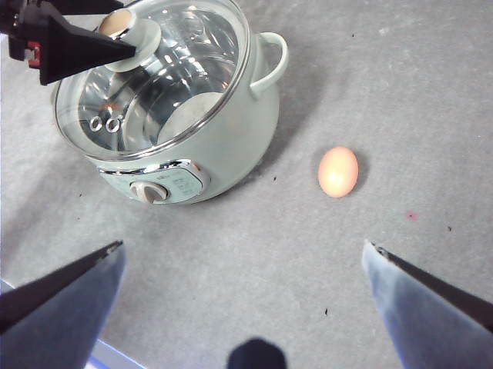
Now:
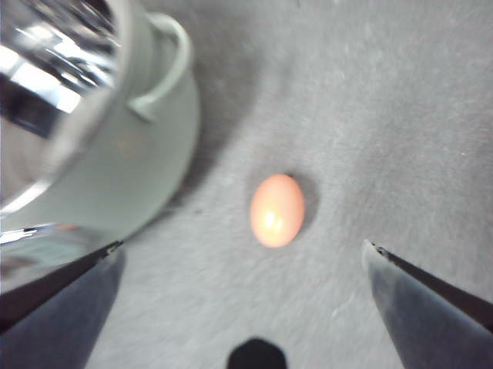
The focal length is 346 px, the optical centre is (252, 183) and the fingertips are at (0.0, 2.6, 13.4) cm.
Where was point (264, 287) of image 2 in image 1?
[326, 229]
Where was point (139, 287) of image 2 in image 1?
[230, 229]
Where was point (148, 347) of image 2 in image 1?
[238, 270]
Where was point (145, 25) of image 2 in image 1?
[257, 39]
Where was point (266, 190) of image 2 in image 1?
[330, 157]
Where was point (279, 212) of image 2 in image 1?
[340, 172]
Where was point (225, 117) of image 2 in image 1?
[296, 113]
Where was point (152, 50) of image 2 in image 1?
[260, 55]
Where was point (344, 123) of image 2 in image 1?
[388, 116]
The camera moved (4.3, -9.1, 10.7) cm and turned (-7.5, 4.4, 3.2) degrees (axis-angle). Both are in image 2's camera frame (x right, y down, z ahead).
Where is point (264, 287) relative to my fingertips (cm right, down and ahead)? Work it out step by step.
Match in image 1: (326, 229)
Lens distortion: small
Corrected for the turn = (326, 229) rotated by (7.5, -4.4, -3.2) degrees = (299, 180)
Shift in y = 180 - 287 = -107 px
Pixels from centre = 180 - 183 = -3 px
Depth = (focal length * move down - pixels from centre * move ahead) / shift = (346 * (-9.1) - (-3) * 10.7) / (-107) = (-3148.6 - (-32.1)) / (-107) = -3116.5 / (-107) = 29.1 cm
Right of the camera = (x - centre x) * depth / focal length = (264 - 252) * 29.1 / 346 = 1.0 cm
Down from the camera = (y - centre y) * depth / focal length = (287 - 183) * 29.1 / 346 = 8.7 cm
From the fingertips = (right, down, depth) - fingertips = (1.0, 8.7, 29.1) - (0.0, 2.6, 13.4) = (1.0, 6.1, 15.7) cm
Is that point where the fingertips would close? no
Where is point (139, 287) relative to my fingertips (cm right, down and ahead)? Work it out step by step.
Match in image 1: (230, 229)
Lens distortion: small
Corrected for the turn = (230, 229) rotated by (7.5, -4.4, -3.2) degrees = (205, 186)
Shift in y = 186 - 287 = -101 px
Pixels from centre = 186 - 183 = 3 px
Depth = (focal length * move down - pixels from centre * move ahead) / shift = (346 * (-9.1) - 3 * 10.7) / (-101) = (-3148.6 - 32.1) / (-101) = -3180.7 / (-101) = 31.5 cm
Right of the camera = (x - centre x) * depth / focal length = (139 - 252) * 31.5 / 346 = -10.3 cm
Down from the camera = (y - centre y) * depth / focal length = (287 - 183) * 31.5 / 346 = 9.5 cm
From the fingertips = (right, down, depth) - fingertips = (-10.3, 9.5, 31.5) - (0.0, 2.6, 13.4) = (-10.3, 6.9, 18.1) cm
Is that point where the fingertips would close? no
